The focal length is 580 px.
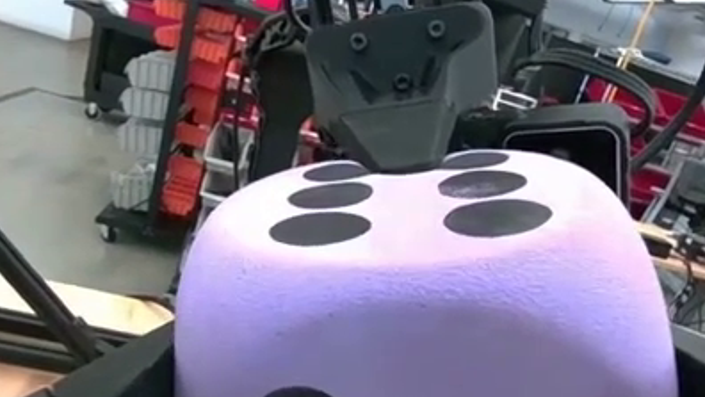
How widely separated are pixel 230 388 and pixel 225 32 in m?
2.447

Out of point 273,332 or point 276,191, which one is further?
point 276,191

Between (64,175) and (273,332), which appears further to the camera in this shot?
(64,175)

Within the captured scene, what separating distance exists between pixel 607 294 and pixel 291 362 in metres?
0.042

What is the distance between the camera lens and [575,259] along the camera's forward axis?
7.5 centimetres

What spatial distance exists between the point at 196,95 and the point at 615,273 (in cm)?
251.0

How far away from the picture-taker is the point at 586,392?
7.1cm

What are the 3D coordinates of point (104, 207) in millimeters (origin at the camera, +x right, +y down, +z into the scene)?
(-1189, 45, 2754)

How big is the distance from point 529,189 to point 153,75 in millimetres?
2684

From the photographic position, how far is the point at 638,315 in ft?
0.244

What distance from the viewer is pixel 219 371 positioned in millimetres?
75

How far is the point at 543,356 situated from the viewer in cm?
7.0

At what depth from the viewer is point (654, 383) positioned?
7.3cm

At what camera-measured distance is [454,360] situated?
7.1cm

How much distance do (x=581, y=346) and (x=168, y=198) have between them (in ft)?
8.660

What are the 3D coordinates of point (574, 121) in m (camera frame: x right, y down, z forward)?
(0.082, -0.028, 0.217)

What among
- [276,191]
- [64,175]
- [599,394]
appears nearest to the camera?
[599,394]

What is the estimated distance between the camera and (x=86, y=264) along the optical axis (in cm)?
226.4

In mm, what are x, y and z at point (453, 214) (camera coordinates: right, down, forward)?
(15, 3, 87)

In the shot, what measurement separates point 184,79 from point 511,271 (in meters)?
2.520

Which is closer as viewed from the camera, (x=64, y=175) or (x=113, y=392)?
(x=113, y=392)

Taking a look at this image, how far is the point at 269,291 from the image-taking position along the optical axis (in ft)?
0.248

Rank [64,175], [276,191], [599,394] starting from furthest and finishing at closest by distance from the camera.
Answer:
1. [64,175]
2. [276,191]
3. [599,394]
